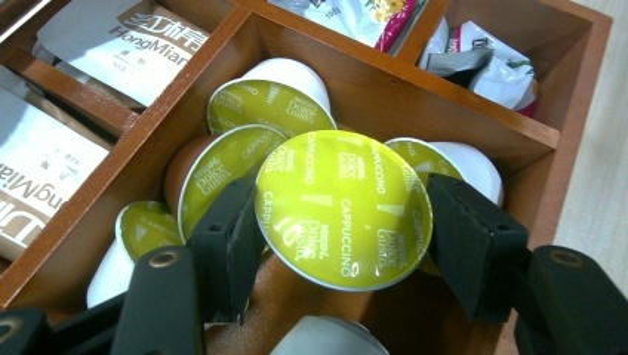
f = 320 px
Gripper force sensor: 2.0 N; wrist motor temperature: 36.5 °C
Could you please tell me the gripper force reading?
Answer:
2.0 N
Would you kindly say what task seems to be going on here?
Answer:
A gripper seems to be picking up a capsule from, or placing it into, a wooden compartment box.
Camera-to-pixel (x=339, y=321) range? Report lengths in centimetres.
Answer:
10.2
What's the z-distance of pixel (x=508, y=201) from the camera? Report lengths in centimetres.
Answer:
11.9
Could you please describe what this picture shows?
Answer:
A black gripper holds a capsule with a green lid above a divided wooden box containing more capsules and various packets.
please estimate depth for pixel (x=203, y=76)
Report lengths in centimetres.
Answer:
11.6
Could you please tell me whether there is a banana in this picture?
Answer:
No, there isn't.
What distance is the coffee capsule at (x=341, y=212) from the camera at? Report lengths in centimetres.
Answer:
8.2
